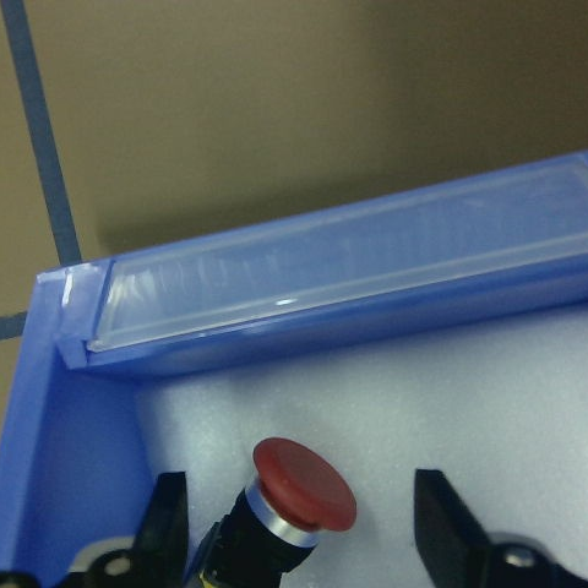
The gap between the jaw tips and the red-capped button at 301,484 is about 16 mm.
